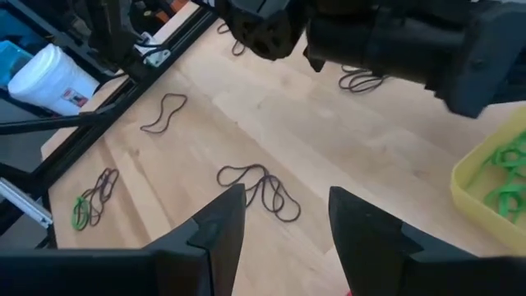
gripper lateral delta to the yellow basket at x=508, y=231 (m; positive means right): +0.20
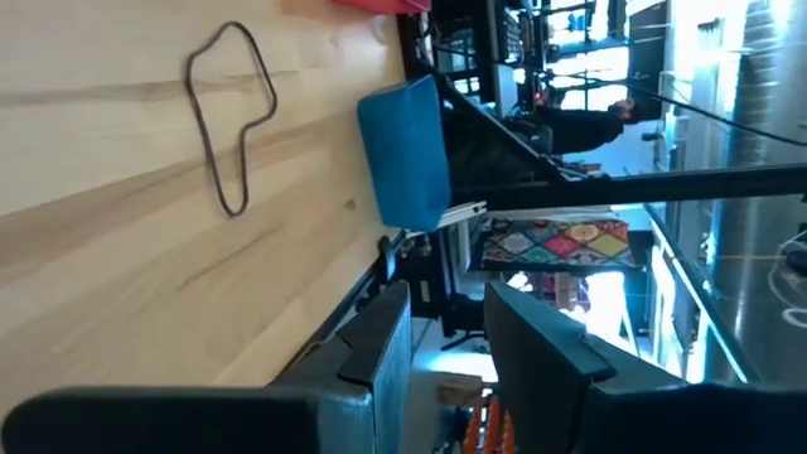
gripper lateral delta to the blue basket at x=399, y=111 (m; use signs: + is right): -0.02
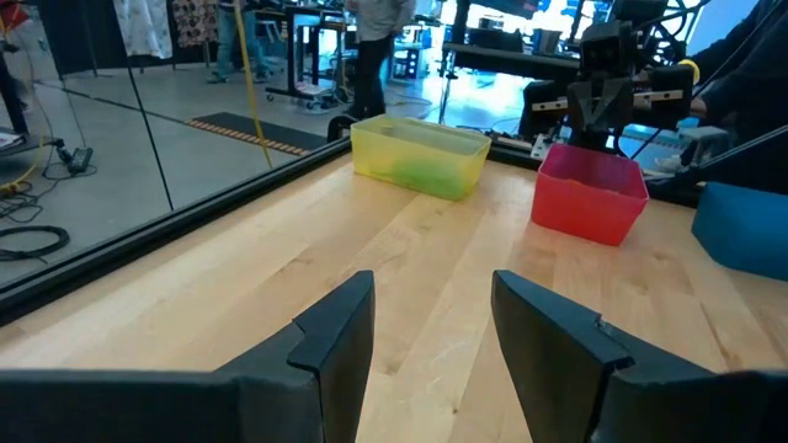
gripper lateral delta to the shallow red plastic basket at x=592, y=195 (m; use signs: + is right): +0.22
